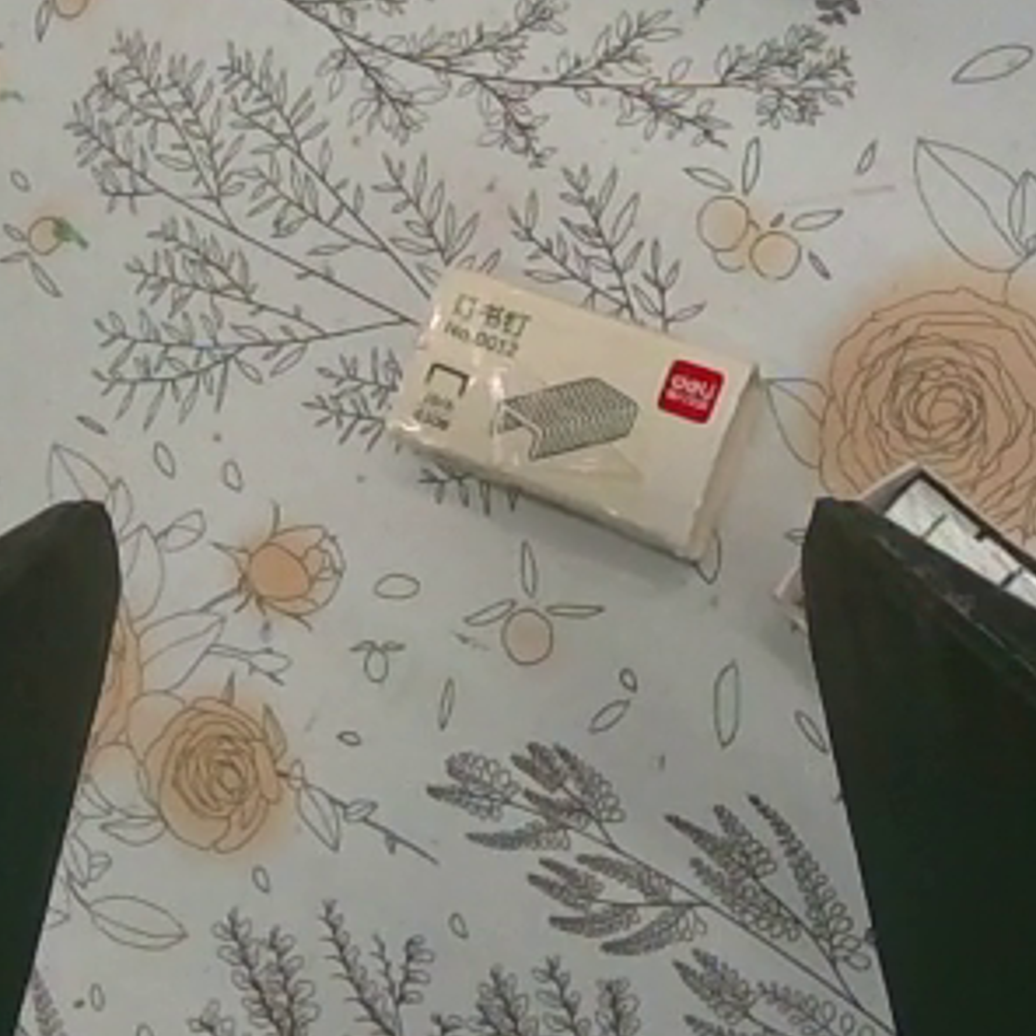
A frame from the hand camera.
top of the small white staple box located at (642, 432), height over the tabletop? around 19 mm
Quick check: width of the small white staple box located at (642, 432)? around 30 mm
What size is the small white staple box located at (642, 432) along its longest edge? around 55 mm
